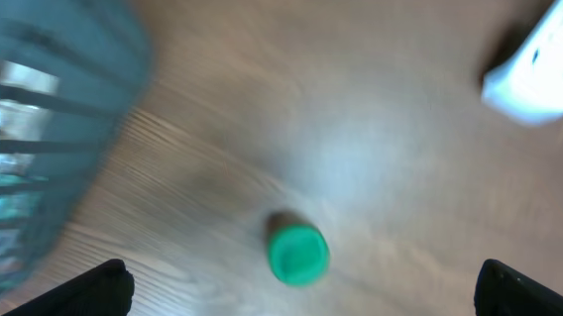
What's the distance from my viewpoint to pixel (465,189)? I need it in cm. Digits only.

44

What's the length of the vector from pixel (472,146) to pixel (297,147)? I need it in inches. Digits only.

10

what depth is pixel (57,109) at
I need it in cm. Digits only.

38

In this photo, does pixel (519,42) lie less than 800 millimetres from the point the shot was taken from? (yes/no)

Yes

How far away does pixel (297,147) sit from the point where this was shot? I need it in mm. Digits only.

429

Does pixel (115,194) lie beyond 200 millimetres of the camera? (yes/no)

Yes

